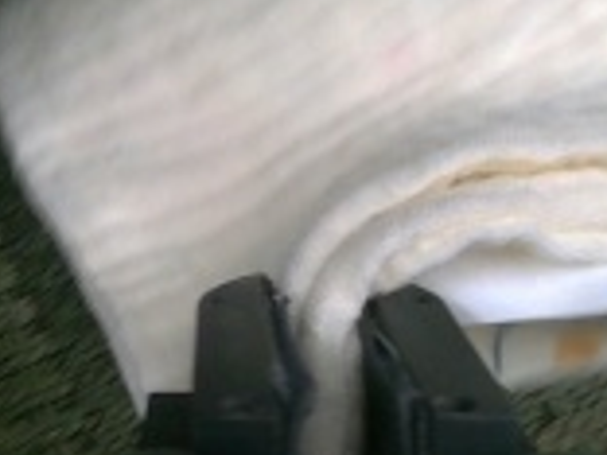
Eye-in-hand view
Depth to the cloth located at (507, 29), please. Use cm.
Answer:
Somewhere near 13.1 centimeters.
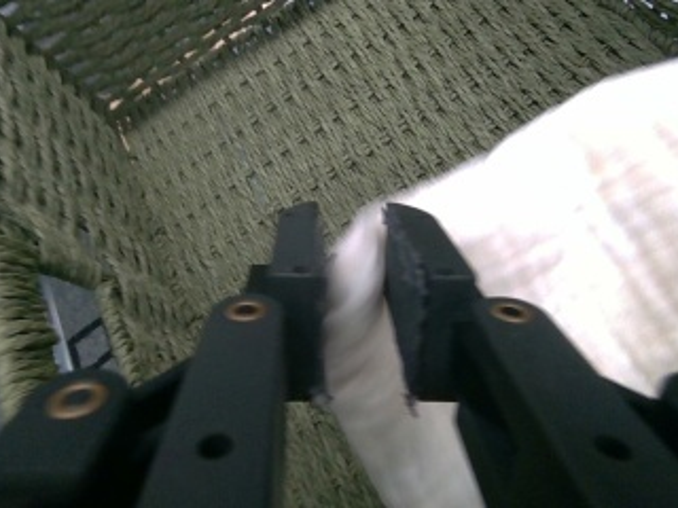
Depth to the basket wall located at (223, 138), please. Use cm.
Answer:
Somewhere near 25.2 centimeters.
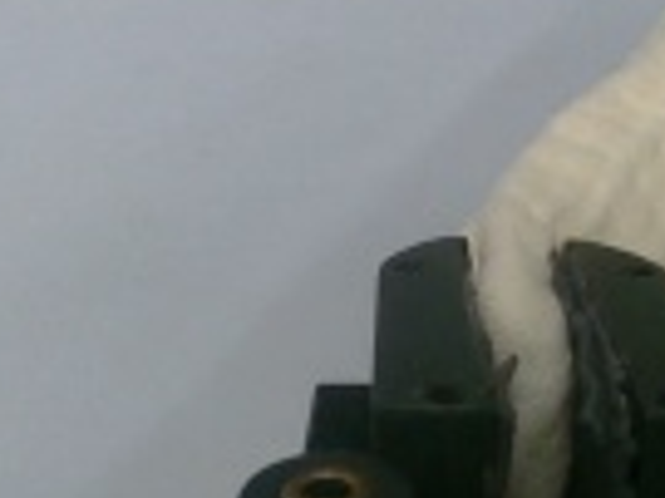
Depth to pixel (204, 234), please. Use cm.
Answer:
Somewhere near 25.8 centimeters.
